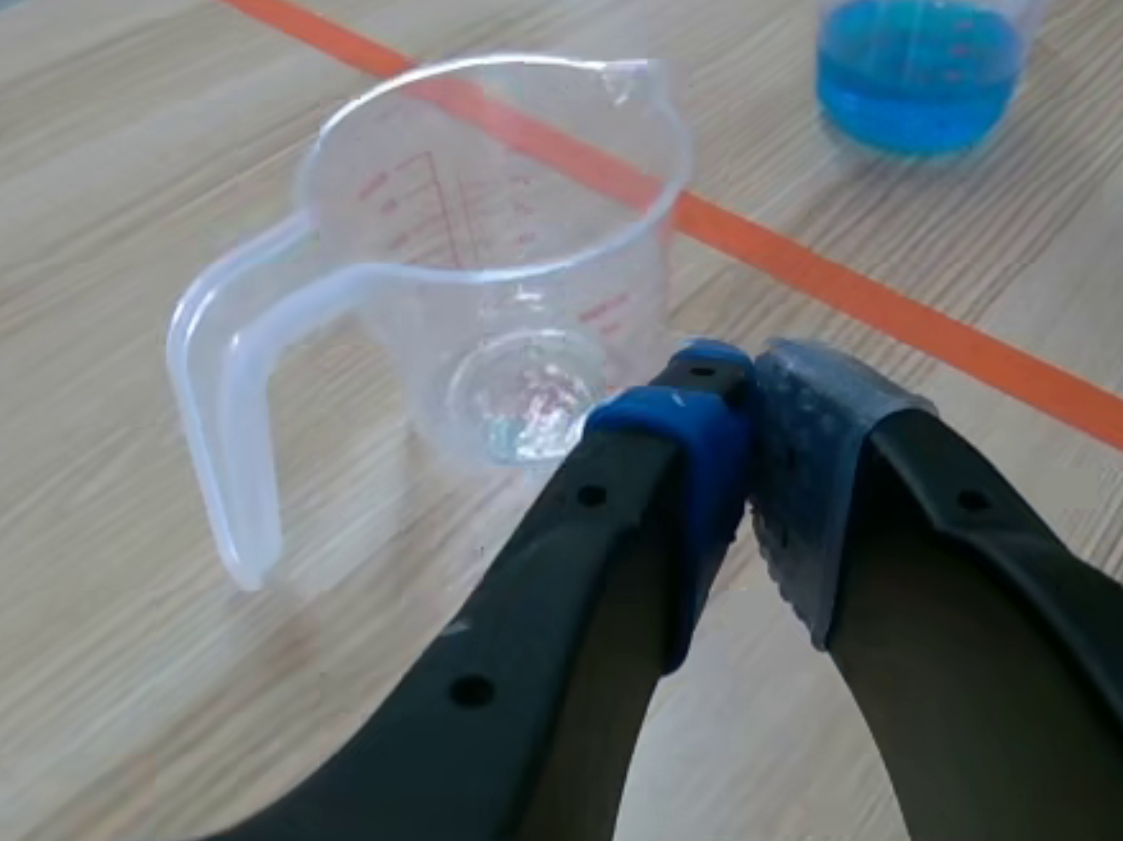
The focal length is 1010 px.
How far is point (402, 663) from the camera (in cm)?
24.1
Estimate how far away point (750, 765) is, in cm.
22.4
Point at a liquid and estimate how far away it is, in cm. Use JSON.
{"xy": [917, 72], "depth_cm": 35.6}
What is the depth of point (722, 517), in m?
0.12
